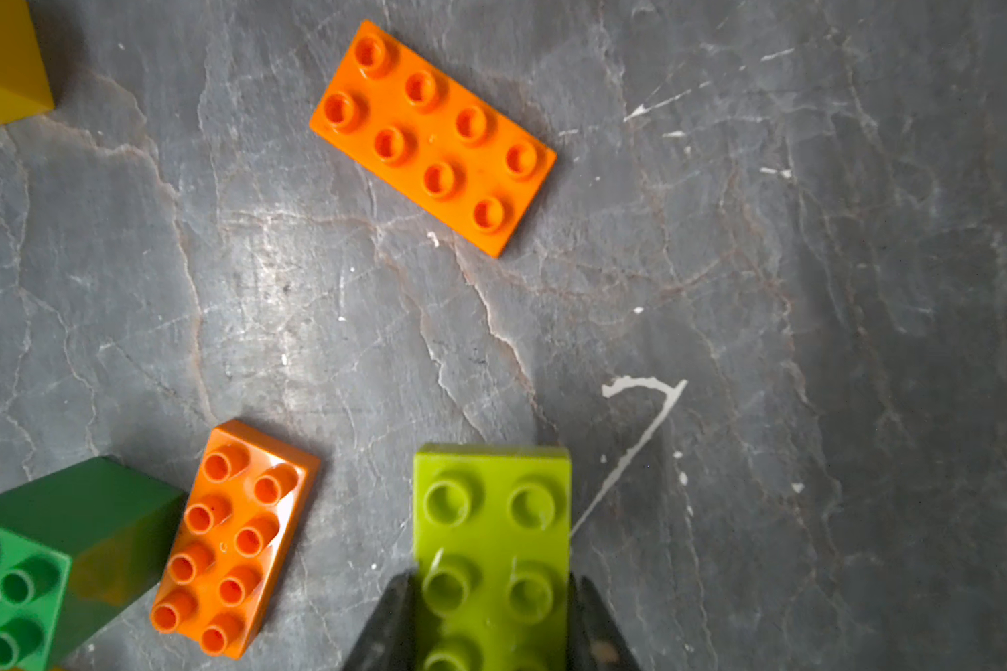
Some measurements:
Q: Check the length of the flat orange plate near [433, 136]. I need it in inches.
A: ~2.5in.
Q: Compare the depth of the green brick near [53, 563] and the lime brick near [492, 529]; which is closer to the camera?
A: The lime brick.
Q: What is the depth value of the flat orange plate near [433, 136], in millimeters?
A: ~124mm.
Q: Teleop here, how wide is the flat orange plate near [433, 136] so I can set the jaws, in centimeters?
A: ~3.2cm.
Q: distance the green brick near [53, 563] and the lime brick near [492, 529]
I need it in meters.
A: ~0.113m.
